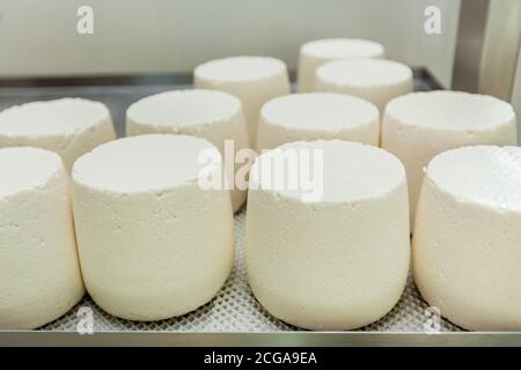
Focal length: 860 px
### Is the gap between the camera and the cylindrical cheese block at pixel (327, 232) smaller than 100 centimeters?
yes

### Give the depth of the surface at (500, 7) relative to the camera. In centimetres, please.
82.9

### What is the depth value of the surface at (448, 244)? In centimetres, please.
68.7

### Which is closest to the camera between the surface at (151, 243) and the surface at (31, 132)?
surface at (151, 243)

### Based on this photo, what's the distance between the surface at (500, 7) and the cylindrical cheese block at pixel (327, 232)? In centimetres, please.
31.9

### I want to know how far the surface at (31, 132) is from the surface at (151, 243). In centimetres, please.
20.3

